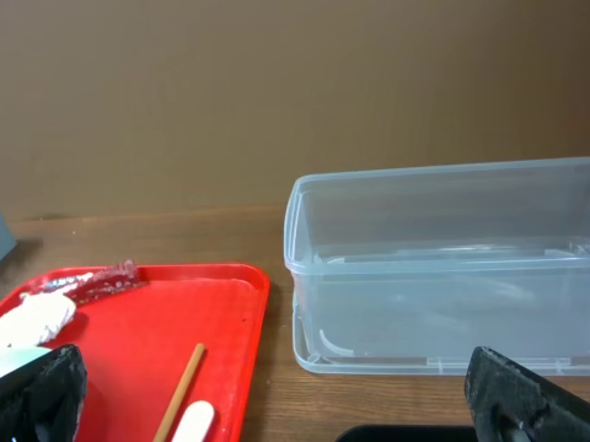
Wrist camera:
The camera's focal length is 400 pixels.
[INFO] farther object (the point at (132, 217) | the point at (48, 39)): The point at (132, 217).
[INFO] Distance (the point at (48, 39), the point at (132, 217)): 279 mm.
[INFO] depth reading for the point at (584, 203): 417 mm.
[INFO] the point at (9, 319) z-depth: 378 mm.
